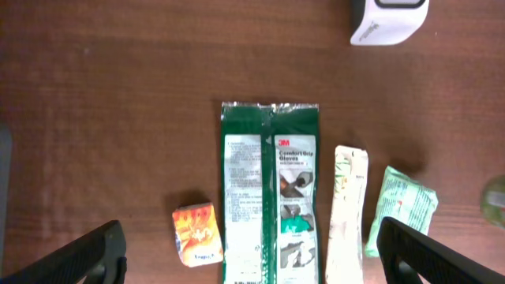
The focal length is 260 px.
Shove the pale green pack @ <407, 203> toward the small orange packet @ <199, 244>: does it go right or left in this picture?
Left.
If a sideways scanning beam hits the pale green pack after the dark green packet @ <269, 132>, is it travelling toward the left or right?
Right.
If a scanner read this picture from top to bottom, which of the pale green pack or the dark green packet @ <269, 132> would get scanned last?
The pale green pack.
